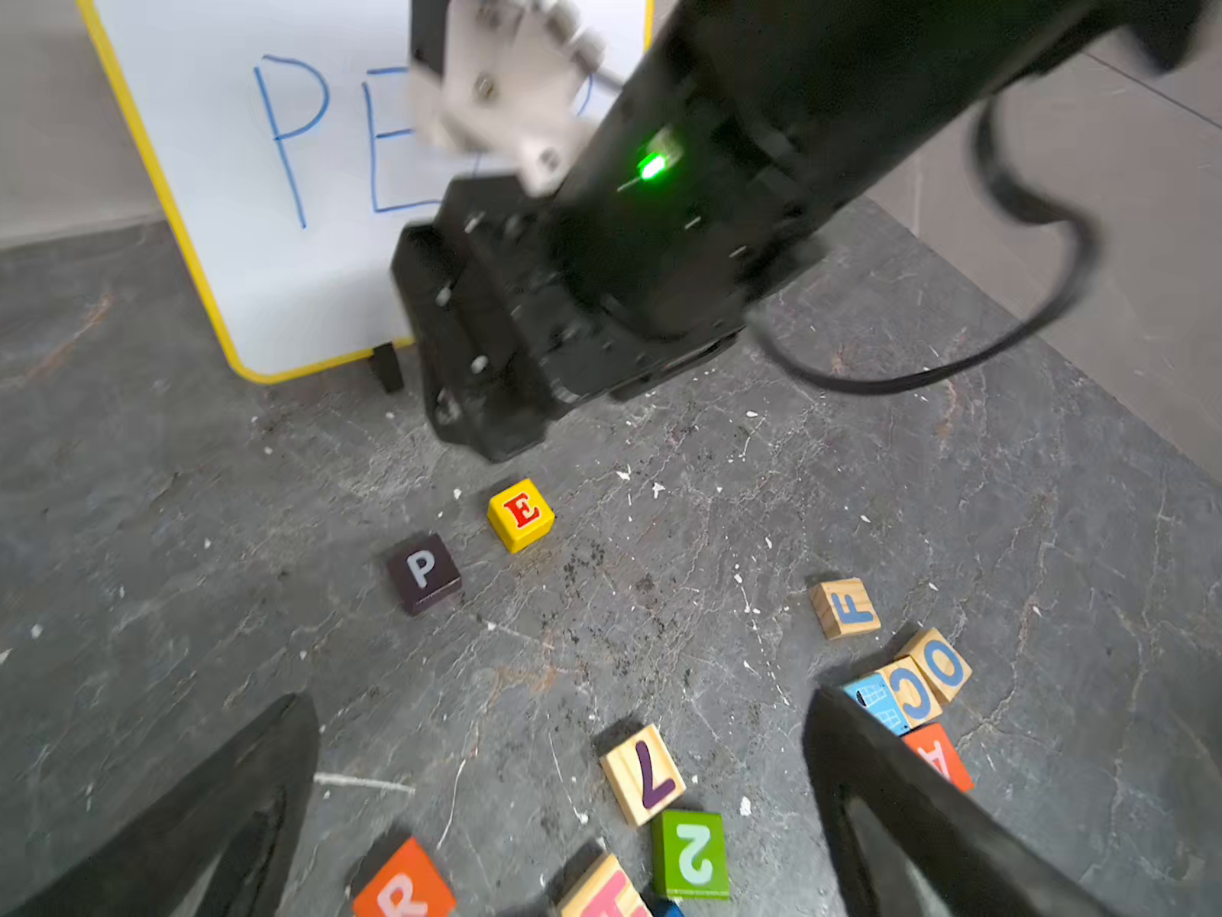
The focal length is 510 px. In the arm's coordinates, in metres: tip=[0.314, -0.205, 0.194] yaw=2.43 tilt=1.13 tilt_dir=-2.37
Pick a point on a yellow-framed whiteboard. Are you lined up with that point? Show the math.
Yellow-framed whiteboard: at (274, 262)
Spot straight below the gripper: (491, 802)
Gap right in the picture ≈ -0.144 m
Gap up in the picture ≈ 0.226 m
Picture right, in the arm's axes = (cos(yaw), sin(yaw)) = (cos(2.43), sin(2.43)) = (-0.757, 0.653)
Picture up, in the arm's axes = (-sin(yaw), cos(yaw)) = (-0.653, -0.757)
Move = gap right × picture right + gap up × picture up = -0.144 × (-0.757, 0.653) + 0.226 × (-0.653, -0.757) = (-0.039, -0.265) m
New position = tip + move = (0.314, -0.205) + (-0.039, -0.265) = (0.275, -0.470) m
Distance to move = √((-0.039)² + (-0.265)²) = 0.268 m
Lined up (within 0.02 m)? 0.268 ≥ 0.02, so no
